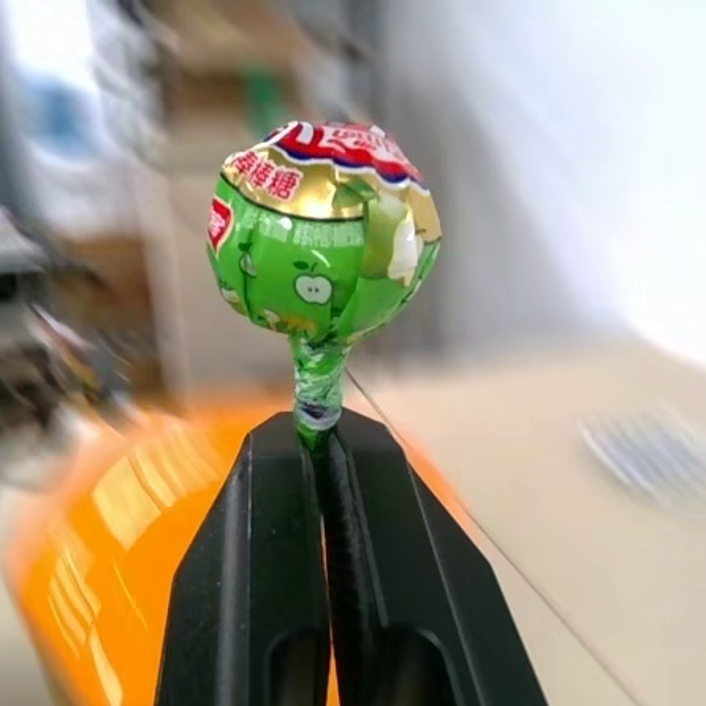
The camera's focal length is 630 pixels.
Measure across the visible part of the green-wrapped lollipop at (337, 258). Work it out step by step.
Physical span ≈ 3.0 cm
Endpoints: (242, 314), (434, 203)
Span in the image = √((434 - 242)² + (314 - 203)²) = 222 px
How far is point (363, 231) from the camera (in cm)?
7.7
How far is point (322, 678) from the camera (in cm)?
6.1
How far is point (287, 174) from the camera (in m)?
0.080
